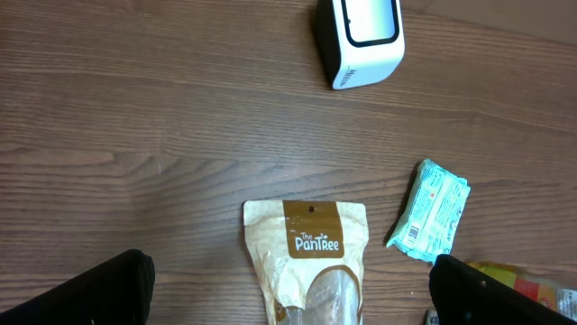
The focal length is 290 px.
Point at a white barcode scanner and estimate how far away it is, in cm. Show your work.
Position in the image: (357, 27)
Edges: (318, 46), (403, 35)
Span in pixels = √((403 − 318)² + (46 − 35)²) = 86 px
Physical span ≈ 10.4 cm
Distance = focal length × physical span / span in pixels = 290 × 10.4 / 86 = 35.1 cm
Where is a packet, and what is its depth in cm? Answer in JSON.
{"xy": [305, 236], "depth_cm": 31.4}
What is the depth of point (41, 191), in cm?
29.0
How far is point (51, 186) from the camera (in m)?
0.29
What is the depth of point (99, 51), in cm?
32.9
